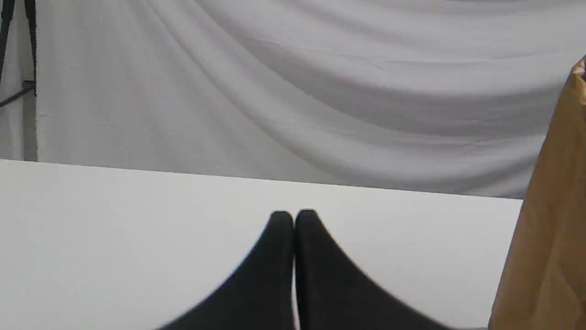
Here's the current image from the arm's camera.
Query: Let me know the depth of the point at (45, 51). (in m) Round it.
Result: 1.47m.
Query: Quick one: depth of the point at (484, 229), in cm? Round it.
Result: 62cm.
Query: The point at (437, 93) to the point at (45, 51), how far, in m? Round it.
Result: 1.35m.
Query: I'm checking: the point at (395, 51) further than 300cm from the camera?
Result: No.
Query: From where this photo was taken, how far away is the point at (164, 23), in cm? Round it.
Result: 134cm.
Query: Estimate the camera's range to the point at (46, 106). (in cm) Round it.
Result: 153cm.
